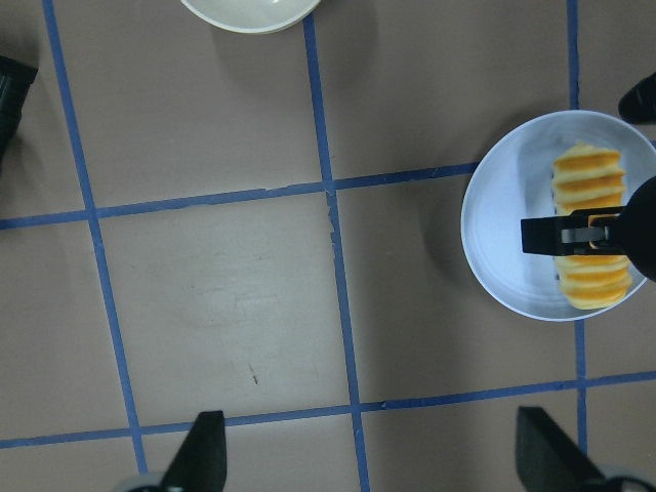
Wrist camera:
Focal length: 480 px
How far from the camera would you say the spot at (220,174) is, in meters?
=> approximately 0.468 meters
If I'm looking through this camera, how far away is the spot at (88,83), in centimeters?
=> approximately 45.3 centimeters
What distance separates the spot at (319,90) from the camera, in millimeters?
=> approximately 453 millimeters
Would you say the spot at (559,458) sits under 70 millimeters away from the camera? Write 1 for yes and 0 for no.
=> 0
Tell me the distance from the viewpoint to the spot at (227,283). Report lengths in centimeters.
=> approximately 48.8 centimeters
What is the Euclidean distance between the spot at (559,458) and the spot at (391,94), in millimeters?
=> approximately 391 millimeters
